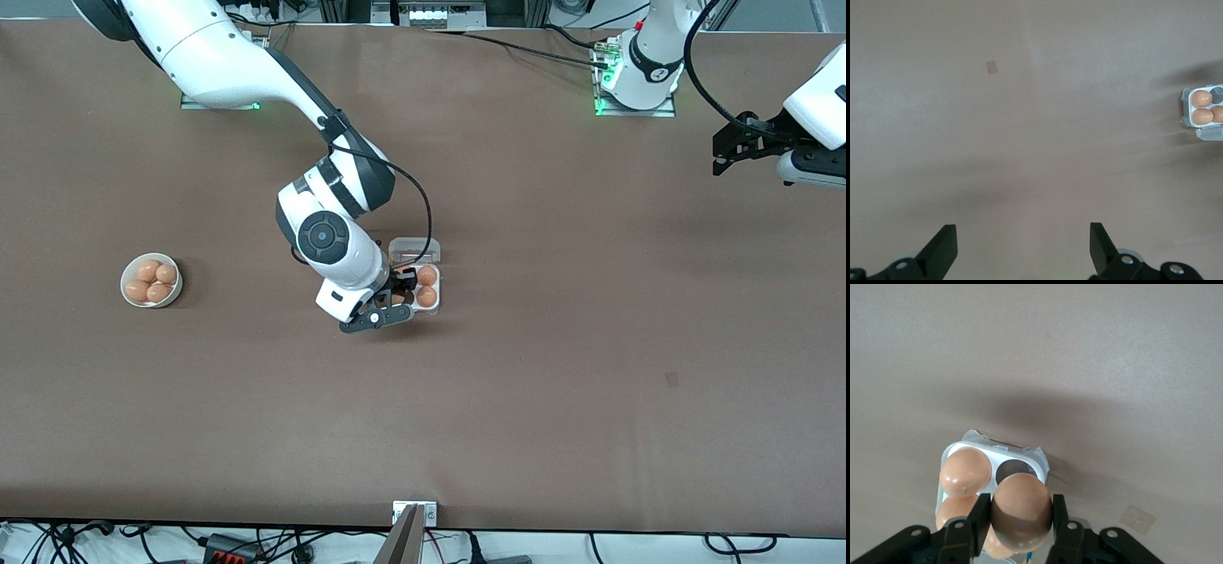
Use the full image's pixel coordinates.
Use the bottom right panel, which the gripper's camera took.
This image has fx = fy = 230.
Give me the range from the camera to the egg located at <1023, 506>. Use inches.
About 5.4 in
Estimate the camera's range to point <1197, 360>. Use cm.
About 19.2 cm
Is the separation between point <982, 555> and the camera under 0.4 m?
Yes
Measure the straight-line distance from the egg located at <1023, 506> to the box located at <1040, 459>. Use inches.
About 3.5 in
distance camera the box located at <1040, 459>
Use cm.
About 22.3 cm
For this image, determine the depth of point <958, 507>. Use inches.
About 8.0 in
